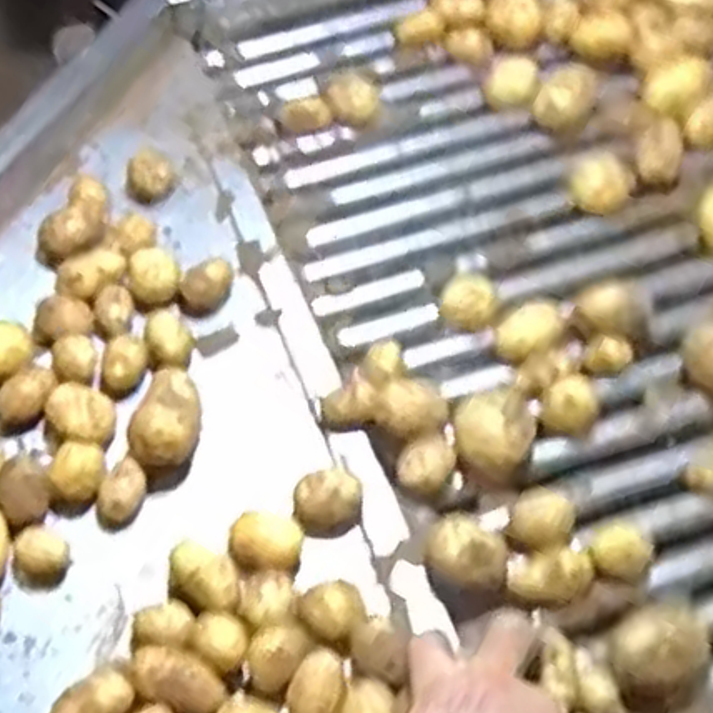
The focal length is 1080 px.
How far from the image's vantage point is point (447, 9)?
0.881 meters

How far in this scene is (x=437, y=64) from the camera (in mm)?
876

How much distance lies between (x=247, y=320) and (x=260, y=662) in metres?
0.244

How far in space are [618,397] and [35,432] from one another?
377 mm

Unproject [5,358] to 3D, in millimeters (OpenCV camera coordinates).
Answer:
(-231, 2, 693)

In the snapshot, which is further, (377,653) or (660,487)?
(660,487)

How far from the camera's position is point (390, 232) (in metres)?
0.787

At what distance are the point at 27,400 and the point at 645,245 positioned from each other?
1.442 feet

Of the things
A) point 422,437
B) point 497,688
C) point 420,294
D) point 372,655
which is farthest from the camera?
point 420,294

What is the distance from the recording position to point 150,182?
30.75 inches

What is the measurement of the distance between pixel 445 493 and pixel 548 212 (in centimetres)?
24.1

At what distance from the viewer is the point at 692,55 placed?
2.774 ft

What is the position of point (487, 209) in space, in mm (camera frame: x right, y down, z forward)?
(96, -109, 800)

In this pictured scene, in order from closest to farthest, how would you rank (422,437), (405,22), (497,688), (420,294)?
(497,688), (422,437), (420,294), (405,22)

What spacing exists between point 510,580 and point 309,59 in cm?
47.5

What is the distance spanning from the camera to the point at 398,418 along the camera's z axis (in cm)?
65.7

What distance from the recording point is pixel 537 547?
0.638 meters

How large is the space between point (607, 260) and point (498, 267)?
0.074m

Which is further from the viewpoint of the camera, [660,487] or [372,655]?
[660,487]

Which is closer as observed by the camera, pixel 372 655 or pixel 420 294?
pixel 372 655

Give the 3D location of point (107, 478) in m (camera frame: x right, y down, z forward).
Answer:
(-0.153, 0.075, 0.654)

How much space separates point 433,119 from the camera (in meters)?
0.848

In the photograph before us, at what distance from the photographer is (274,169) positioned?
82.1 centimetres
